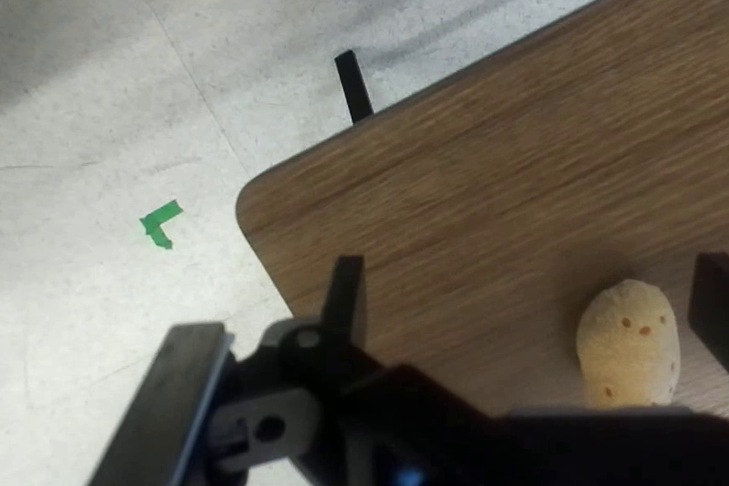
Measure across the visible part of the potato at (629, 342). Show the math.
Actual span ≈ 4.1 cm
Edge pixels: (575, 347), (680, 339)
Span in the image = √((680 - 575)² + (347 - 339)²) = 105 px
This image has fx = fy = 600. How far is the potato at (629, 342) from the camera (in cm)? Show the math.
Depth = focal length × actual span / span in the image = 600 × 4.1 / 105 = 23.4 cm
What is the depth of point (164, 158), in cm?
98.9
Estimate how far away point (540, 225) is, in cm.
26.1
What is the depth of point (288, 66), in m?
0.955
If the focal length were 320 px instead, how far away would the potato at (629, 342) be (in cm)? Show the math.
Depth = focal length × actual span / span in the image = 320 × 4.1 / 105 = 12.5 cm
